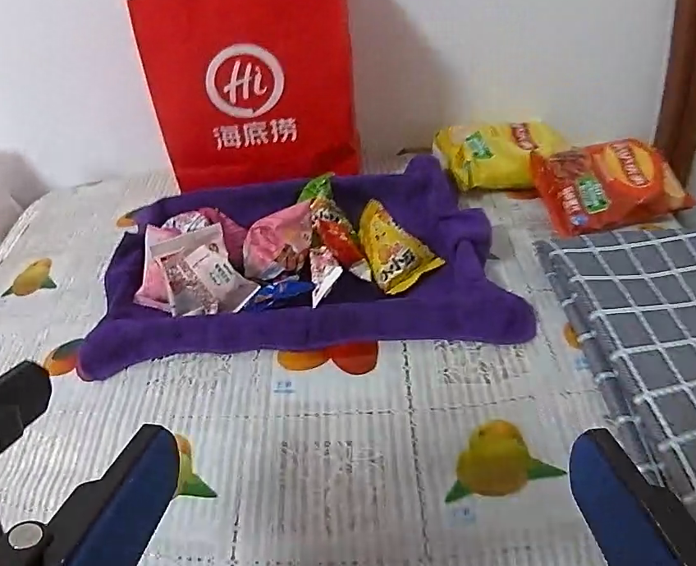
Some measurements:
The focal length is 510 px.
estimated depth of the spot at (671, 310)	37.7 centimeters.
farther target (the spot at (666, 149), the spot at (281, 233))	The spot at (666, 149).
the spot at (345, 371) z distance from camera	39.5 centimeters.
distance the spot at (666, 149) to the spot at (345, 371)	60.9 centimeters.
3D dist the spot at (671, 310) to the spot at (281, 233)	35.7 centimeters.
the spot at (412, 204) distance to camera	54.6 centimeters.
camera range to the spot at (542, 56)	59.3 centimeters.
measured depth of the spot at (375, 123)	66.2 centimeters.
